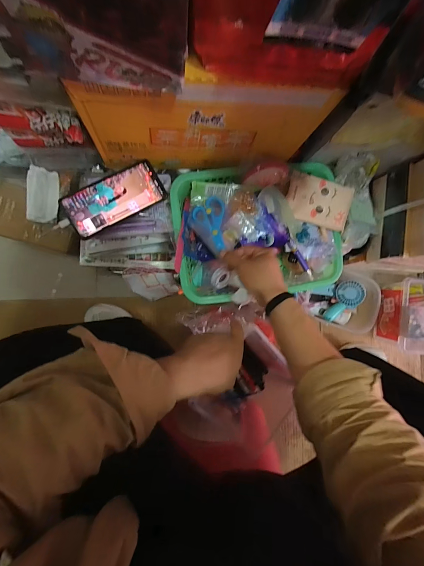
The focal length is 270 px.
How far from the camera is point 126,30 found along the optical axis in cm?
21.9

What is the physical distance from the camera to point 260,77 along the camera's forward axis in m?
0.30

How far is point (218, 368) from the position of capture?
0.32m

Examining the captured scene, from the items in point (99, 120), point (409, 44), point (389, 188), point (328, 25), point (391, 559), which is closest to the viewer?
point (409, 44)

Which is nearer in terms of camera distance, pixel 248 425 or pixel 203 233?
pixel 203 233

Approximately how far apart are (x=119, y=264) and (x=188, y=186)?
0.26 metres

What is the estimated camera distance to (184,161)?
1.564ft

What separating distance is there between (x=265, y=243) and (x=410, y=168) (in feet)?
0.98

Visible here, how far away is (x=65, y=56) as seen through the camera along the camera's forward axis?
24.4cm

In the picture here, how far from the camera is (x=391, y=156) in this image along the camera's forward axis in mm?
505

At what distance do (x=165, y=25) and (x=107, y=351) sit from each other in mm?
277

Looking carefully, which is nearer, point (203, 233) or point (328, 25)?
point (328, 25)

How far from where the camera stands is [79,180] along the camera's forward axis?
46.4 centimetres

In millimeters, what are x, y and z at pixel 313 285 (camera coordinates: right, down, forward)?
(197, 5, 519)

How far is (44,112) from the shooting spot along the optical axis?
1.235 feet

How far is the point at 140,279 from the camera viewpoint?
0.65m

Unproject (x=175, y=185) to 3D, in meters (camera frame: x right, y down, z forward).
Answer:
(-0.064, -0.170, 0.465)

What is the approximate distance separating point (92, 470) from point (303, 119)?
0.49m

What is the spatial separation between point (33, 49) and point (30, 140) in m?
0.25

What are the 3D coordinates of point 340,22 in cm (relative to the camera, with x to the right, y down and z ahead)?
(10.0, -20.3, 20.9)

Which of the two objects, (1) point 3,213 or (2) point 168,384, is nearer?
(2) point 168,384

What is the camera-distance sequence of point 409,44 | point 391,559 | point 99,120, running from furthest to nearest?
point 99,120 → point 391,559 → point 409,44

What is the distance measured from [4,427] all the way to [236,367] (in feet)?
0.78
